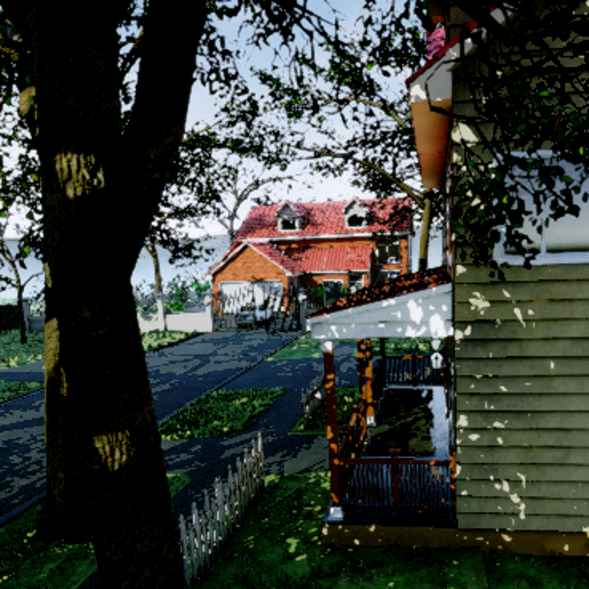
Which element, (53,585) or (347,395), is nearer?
(53,585)

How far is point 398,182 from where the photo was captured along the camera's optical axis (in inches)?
1160

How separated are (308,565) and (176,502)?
11.7ft

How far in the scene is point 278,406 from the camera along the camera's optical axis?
608 inches

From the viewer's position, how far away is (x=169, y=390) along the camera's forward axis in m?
19.0

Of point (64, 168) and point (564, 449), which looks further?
point (564, 449)

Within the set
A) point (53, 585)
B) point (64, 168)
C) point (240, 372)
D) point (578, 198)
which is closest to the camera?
point (64, 168)

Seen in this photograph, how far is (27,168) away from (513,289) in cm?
4173

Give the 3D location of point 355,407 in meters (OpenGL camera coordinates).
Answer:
(1.17, -2.16, -9.41)

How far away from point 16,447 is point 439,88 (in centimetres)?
1342

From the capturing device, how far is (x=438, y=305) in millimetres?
6660

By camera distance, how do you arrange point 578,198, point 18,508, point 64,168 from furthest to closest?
point 18,508 > point 578,198 > point 64,168

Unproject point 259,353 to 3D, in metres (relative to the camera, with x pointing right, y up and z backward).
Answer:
(-1.58, -2.98, -25.35)

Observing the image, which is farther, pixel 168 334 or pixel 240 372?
pixel 168 334

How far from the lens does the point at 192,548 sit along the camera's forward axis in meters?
6.91

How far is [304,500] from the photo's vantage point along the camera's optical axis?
901 cm

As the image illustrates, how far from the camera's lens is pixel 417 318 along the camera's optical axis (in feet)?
22.1

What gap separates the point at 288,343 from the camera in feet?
90.4

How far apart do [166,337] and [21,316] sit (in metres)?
7.83

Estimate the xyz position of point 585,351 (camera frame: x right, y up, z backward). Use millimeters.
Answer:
(3800, -746, -6169)

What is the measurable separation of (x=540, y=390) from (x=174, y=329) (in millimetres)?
30848

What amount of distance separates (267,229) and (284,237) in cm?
208

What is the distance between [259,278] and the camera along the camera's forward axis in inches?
1628
